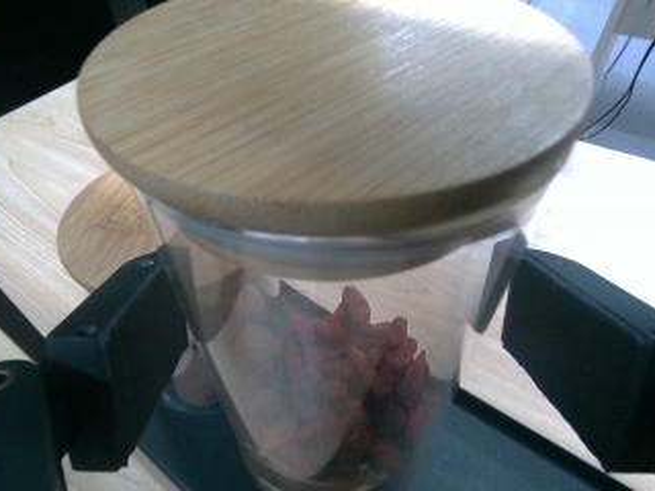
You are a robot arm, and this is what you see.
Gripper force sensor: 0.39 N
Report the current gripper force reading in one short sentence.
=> The gripper force reading is 0.39 N.
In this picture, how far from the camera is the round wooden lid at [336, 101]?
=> The depth is 52 millimeters.
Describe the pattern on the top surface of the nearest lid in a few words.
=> Fine, straight wood-grain streaks
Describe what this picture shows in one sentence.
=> A clear jar with a round wooden lid and small red dried fruit inside stands between two black gripper fingers, with another round wooden lid behind it on the left.
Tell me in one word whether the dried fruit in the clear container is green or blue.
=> Red
